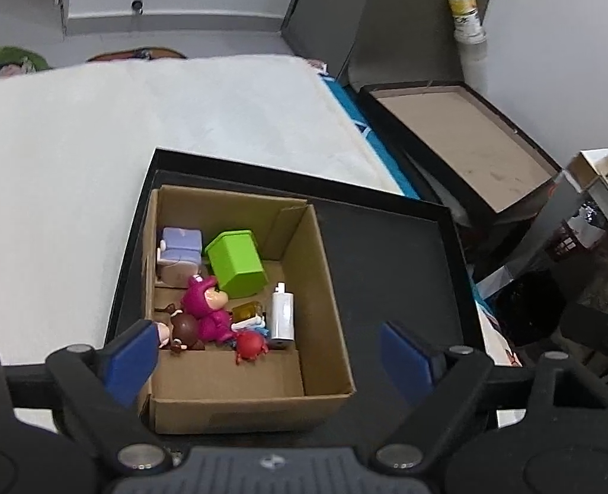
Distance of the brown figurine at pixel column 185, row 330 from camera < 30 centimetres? no
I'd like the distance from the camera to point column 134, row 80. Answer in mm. Its depth is about 590 millimetres.
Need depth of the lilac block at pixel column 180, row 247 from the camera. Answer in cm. Its depth is about 40.1 centimetres.
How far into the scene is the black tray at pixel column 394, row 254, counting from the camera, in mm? Around 561 millimetres.
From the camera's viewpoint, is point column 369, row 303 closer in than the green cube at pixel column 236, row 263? no
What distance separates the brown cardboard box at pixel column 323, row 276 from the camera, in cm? 37.9 centimetres from the camera.
